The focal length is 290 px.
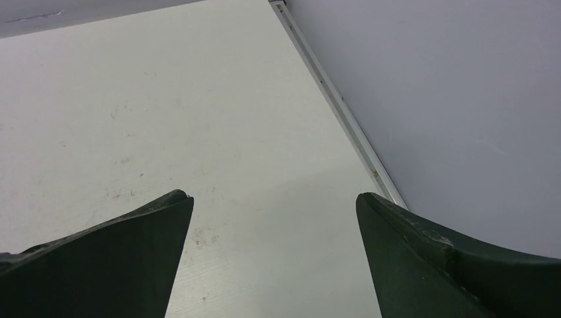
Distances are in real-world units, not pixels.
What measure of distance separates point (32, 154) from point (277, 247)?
1.248ft

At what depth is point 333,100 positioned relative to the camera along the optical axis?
499 mm

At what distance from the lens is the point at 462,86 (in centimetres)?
30.0

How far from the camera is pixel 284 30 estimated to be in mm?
563

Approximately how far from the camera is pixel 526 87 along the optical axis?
0.243 metres

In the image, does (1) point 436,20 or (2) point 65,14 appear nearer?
(1) point 436,20

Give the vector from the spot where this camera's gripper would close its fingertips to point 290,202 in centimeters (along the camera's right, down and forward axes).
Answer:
(2.0, 4.3, 25.2)

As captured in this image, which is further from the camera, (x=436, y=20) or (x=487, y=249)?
(x=436, y=20)

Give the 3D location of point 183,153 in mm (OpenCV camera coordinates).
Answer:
(-141, -8, 428)

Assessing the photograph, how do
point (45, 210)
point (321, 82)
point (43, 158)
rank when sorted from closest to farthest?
point (45, 210), point (43, 158), point (321, 82)

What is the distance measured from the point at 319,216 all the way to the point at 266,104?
203 millimetres

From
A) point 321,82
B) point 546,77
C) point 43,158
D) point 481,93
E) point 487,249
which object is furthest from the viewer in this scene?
point 321,82

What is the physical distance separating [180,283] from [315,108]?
0.323 meters

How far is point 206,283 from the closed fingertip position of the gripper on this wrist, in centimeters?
25.3

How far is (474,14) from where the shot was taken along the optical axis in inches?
10.49

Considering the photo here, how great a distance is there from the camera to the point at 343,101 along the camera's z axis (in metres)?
0.502

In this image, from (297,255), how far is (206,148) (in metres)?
0.203

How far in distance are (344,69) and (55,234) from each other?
1.618ft

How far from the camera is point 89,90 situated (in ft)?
1.551

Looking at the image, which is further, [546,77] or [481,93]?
[481,93]

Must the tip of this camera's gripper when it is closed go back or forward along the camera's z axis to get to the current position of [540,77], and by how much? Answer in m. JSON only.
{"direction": "forward", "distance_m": 0.083}

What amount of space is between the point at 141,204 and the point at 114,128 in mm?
139

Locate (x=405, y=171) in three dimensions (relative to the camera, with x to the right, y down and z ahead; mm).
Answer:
(187, 19, 420)

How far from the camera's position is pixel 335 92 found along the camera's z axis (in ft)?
1.656

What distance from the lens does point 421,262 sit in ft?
0.269

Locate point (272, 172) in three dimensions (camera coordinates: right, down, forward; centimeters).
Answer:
(-0.9, 2.0, 42.1)

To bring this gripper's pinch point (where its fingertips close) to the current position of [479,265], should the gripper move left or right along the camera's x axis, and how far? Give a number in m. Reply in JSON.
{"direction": "right", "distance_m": 0.044}
